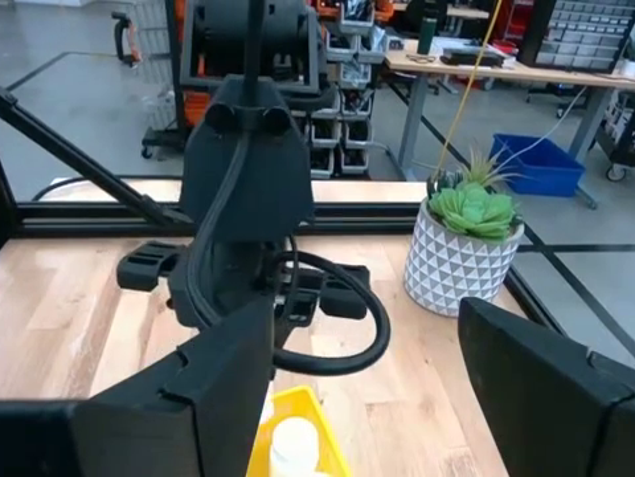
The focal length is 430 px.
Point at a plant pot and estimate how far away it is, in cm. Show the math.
Location: (458, 265)
Endpoints: (409, 251), (504, 275)
Size in the image = sqrt((504 - 409)**2 + (275 - 251)**2) = 98 px
Physical size ~ 12.0 cm
Depth = focal length * physical size / size in the image = 430 * 12.0 / 98 = 52.7 cm
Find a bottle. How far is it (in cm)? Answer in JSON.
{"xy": [293, 452], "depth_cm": 33.2}
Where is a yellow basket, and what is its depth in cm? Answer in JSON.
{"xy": [296, 403], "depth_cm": 42.0}
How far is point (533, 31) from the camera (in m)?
2.319
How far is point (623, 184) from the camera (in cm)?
306.5
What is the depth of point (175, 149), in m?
2.869
